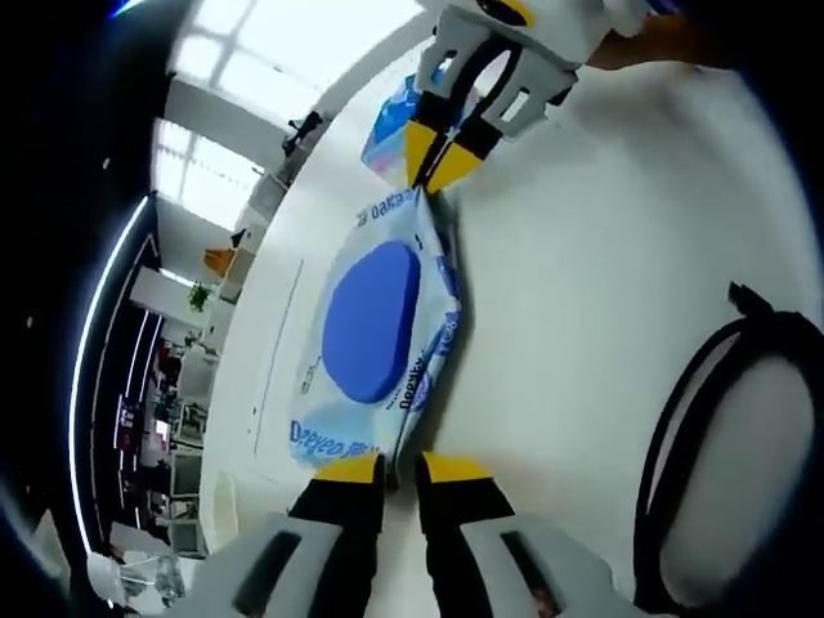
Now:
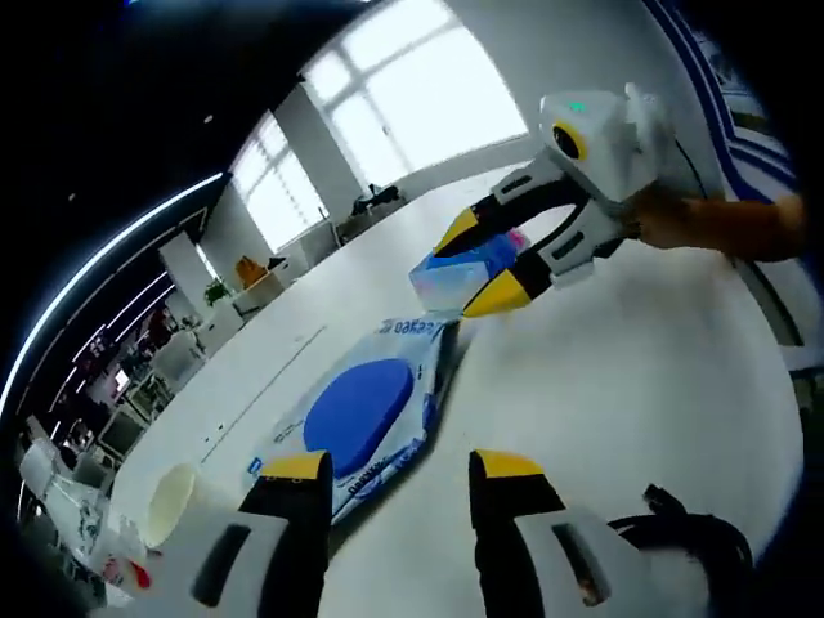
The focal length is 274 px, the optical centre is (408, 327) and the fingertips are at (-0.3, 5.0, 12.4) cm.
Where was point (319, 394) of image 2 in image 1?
[324, 319]
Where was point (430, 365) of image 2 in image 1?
[426, 227]
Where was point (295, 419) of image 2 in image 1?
[312, 359]
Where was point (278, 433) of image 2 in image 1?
[302, 382]
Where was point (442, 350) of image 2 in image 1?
[432, 208]
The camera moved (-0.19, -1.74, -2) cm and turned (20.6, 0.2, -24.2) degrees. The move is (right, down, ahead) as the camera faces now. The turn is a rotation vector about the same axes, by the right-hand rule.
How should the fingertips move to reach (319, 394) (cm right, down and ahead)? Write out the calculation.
Same point in image 1: (324, 319)
Lens distortion: too large to triangulate
Depth ≈ 25.4 cm
Right of the camera ≈ -8.7 cm
Down from the camera ≈ 6.6 cm
From the fingertips = (right, down, depth) - fingertips = (-8.7, 6.6, 25.4) - (-0.3, 5.0, 12.4) = (-8.4, 1.6, 13.0) cm
Would closing now pinch that exact spot? no
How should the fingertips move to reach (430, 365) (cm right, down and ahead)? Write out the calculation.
Same point in image 1: (426, 227)
Lens distortion: too large to triangulate
Depth ≈ 21.4 cm
Right of the camera = (x - centre x) * depth / focal length = (430 - 408) * 21.4 / 274 = 1.7 cm
Down from the camera = (y - centre y) * depth / focal length = (365 - 327) * 21.4 / 274 = 3.0 cm
From the fingertips = (right, down, depth) - fingertips = (1.7, 3.0, 21.4) - (-0.3, 5.0, 12.4) = (2.0, -2.0, 9.0) cm
Would closing now pinch that exact spot? no
